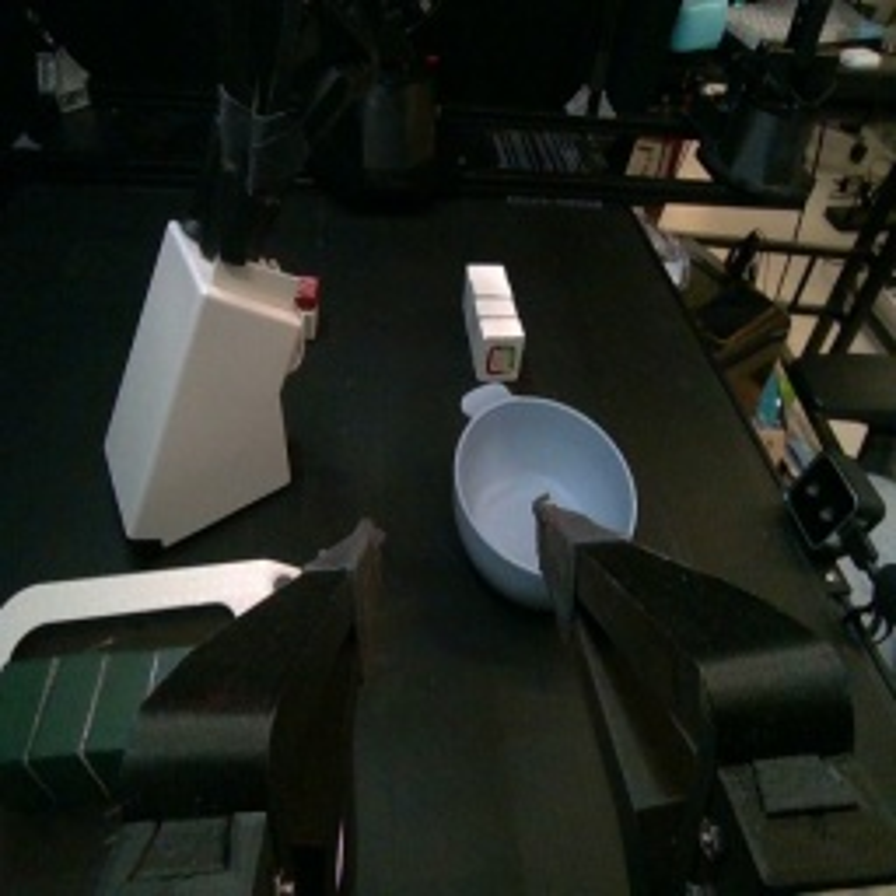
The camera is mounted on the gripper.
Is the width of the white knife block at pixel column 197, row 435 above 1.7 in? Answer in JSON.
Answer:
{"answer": true}
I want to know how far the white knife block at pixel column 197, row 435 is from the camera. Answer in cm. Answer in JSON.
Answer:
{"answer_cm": 33.3}
